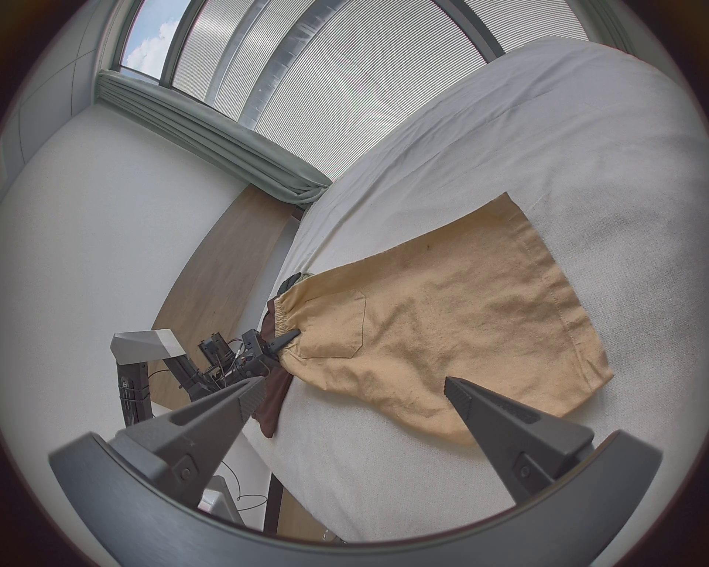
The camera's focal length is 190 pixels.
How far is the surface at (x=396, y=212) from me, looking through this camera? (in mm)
419 mm

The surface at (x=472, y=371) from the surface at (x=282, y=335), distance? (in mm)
341 mm

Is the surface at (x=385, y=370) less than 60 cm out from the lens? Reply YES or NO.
YES

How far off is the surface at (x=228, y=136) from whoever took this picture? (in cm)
90.2 cm

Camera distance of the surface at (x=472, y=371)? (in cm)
16.2 cm

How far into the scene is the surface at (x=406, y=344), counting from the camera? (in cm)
23.3 cm

